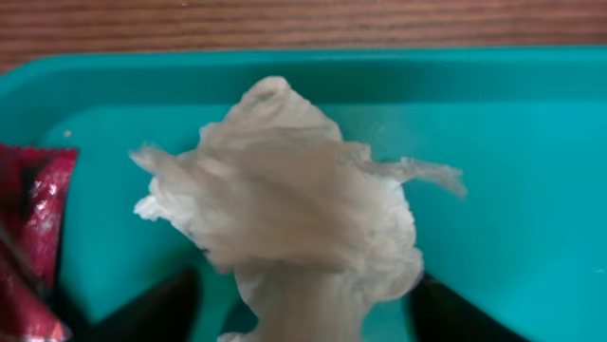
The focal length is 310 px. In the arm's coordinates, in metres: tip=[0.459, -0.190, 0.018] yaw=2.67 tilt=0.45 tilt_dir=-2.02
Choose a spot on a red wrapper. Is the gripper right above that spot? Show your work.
Red wrapper: pixel (34, 237)
Where the gripper would land: (301, 281)
Error right in the image ≈ -0.092 m
Error up in the image ≈ 0.010 m
Image right, in the arm's axes = (cos(yaw), sin(yaw)) = (cos(2.67), sin(2.67)) = (-0.891, 0.454)
Image up, in the arm's axes = (-sin(yaw), cos(yaw)) = (-0.454, -0.891)
Move = error right × image right + error up × image up = -0.092 × (-0.891, 0.454) + 0.010 × (-0.454, -0.891) = (0.077, -0.051) m
New position = tip + move = (0.459, -0.190) + (0.077, -0.051) = (0.536, -0.241) m
Length of the move = √(0.077² + (-0.051)²) = 0.092 m
Lined up (within 0.02 m)? 0.092 ≥ 0.02, so no
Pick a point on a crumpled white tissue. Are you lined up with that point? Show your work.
Crumpled white tissue: pixel (284, 214)
Where the gripper would land: (301, 281)
Error right in the image ≈ -0.005 m
Error up in the image ≈ 0.021 m
Image right, in the arm's axes = (cos(yaw), sin(yaw)) = (cos(2.67), sin(2.67)) = (-0.891, 0.454)
Image up, in the arm's axes = (-sin(yaw), cos(yaw)) = (-0.454, -0.891)
Move = error right × image right + error up × image up = -0.005 × (-0.891, 0.454) + 0.021 × (-0.454, -0.891) = (-0.005, -0.021) m
New position = tip + move = (0.459, -0.190) + (-0.005, -0.021) = (0.454, -0.211) m
Length of the move = √((-0.005)² + (-0.021)²) = 0.022 m
Lined up (within 0.02 m)? 0.022 ≥ 0.02, so no
